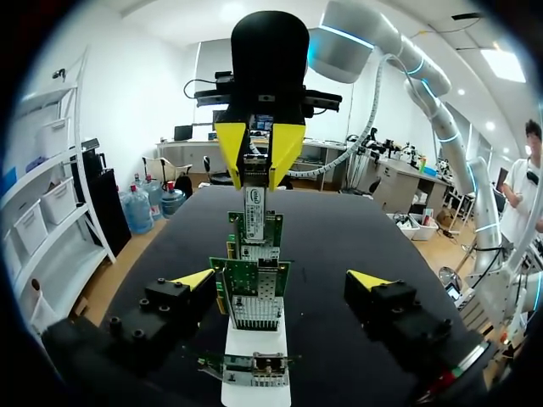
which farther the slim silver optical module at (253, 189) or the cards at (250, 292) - The cards.
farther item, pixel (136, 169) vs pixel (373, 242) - Pixel (136, 169).
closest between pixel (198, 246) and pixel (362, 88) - Pixel (198, 246).
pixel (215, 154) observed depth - 2874 mm.
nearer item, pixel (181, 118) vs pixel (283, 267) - Pixel (283, 267).
